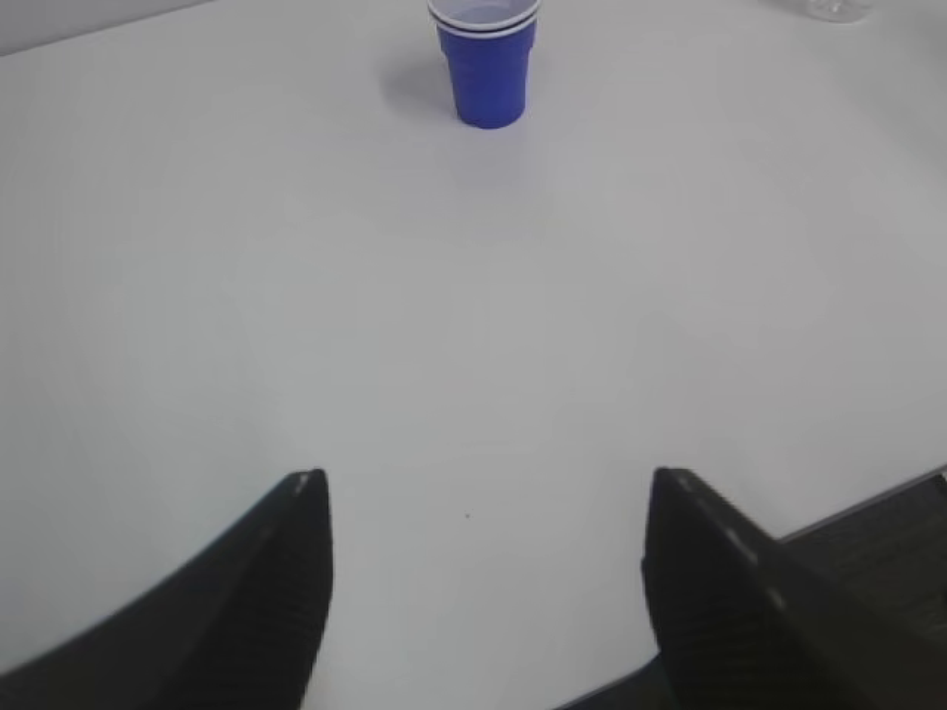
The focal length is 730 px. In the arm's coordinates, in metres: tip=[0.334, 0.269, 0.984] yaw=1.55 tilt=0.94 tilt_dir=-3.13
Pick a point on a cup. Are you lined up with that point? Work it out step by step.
Cup: pixel (489, 37)
Going straight down, the gripper lands at: (502, 698)
Gap right in the picture ~ -0.003 m
Gap up in the picture ~ 0.355 m
Picture right, in the arm's axes = (cos(yaw), sin(yaw)) = (cos(1.55), sin(1.55)) = (0.021, 1.000)
Picture up, in the arm's axes = (-sin(yaw), cos(yaw)) = (-1.000, 0.021)
Move = gap right * picture right + gap up * picture up = -0.003 * (0.021, 1.000) + 0.355 * (-1.000, 0.021) = (-0.355, 0.004) m
Target = tip + move = (0.334, 0.269) + (-0.355, 0.004) = (-0.021, 0.273) m
Length of the move = sqrt((-0.355)**2 + 0.004**2) = 0.355 m
Lined up (within 0.02 m)? 0.355 >= 0.02, so no
